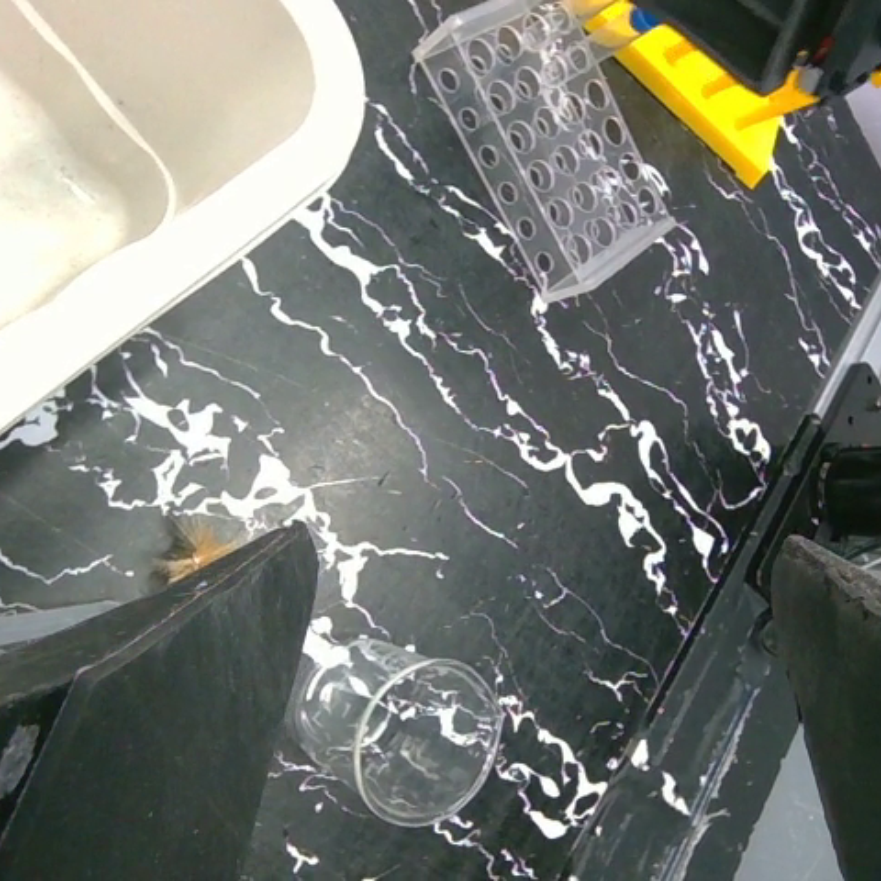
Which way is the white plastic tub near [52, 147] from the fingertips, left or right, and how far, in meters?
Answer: 0.167 left
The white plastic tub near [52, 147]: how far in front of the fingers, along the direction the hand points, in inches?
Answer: 6.6
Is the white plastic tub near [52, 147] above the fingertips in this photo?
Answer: yes
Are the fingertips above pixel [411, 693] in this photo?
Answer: yes
